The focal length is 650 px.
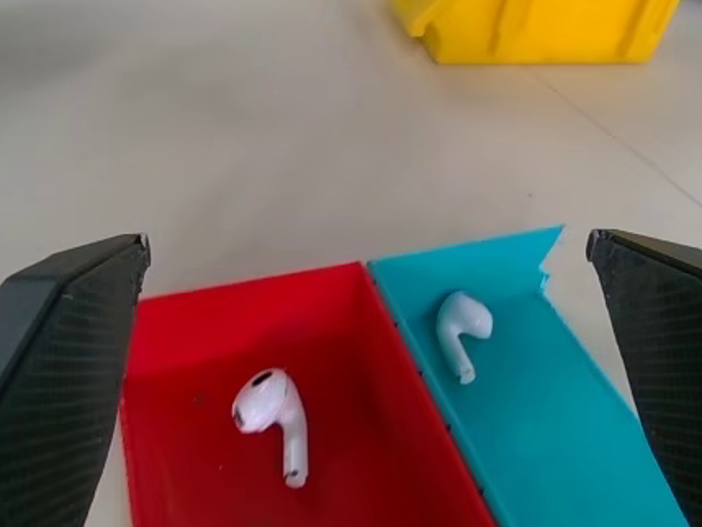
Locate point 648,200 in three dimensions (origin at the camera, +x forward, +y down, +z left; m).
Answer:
(0.322, -0.032, -0.148)

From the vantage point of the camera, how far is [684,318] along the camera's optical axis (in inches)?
3.09

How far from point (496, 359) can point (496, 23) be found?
0.226 meters

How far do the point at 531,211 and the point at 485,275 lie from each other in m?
0.064

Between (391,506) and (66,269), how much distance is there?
15.4 cm

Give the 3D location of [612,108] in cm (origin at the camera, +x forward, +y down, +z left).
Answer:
(38.6, -9.4, -15.8)

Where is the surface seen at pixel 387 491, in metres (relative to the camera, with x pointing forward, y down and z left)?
(0.207, 0.071, -0.011)

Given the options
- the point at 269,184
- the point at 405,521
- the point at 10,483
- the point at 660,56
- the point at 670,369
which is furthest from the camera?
the point at 660,56

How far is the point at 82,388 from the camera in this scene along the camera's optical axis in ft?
0.250

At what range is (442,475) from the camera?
18.4 cm

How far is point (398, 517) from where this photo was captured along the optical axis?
201mm

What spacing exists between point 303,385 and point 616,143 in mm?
237

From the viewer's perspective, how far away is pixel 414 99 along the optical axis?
0.371 meters

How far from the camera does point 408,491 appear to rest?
0.206m

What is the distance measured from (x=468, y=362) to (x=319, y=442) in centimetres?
6.2

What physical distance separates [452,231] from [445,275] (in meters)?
0.042

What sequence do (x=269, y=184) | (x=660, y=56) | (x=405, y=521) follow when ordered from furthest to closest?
1. (x=660, y=56)
2. (x=269, y=184)
3. (x=405, y=521)

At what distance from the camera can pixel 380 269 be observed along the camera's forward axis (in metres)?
0.223

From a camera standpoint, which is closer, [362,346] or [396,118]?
[362,346]

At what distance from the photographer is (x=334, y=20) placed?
43.6cm

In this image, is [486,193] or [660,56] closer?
[486,193]

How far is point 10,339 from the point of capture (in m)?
0.065

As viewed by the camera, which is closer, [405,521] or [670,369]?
[670,369]
